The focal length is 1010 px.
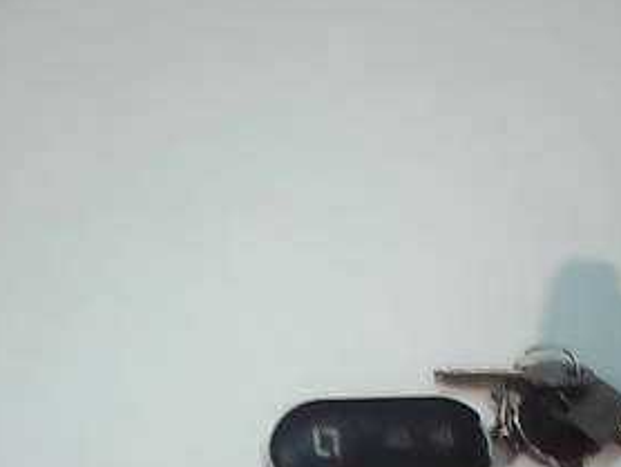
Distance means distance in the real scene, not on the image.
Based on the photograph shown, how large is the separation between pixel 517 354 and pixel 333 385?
6.7cm

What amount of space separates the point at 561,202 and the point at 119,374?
0.189m

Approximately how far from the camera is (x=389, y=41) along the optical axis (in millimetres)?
462

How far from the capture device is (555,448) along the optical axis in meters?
0.314

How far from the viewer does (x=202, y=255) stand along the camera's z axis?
14.18 inches

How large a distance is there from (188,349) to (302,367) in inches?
1.46

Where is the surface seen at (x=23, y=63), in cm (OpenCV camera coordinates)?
(-11.1, -6.5, 41.8)

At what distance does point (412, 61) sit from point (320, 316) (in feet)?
0.508

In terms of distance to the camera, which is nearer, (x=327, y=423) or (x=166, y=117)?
(x=327, y=423)

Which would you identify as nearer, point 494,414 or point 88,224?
point 494,414

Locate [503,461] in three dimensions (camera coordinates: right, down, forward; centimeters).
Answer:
(6.1, 7.3, 31.5)

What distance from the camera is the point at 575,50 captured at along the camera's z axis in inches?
18.79

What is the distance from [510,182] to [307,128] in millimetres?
85

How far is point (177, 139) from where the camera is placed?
40.0 centimetres

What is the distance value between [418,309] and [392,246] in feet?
0.099

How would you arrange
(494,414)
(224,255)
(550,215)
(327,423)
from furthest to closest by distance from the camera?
(550,215), (224,255), (494,414), (327,423)

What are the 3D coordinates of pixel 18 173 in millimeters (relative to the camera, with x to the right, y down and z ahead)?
(-103, -21, 377)

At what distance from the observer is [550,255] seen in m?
0.382

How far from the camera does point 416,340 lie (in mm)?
346

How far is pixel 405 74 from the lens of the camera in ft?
1.467

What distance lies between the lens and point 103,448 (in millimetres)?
304

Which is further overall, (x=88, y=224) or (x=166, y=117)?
(x=166, y=117)

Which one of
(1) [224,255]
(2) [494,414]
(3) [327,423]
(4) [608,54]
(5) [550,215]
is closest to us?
(3) [327,423]
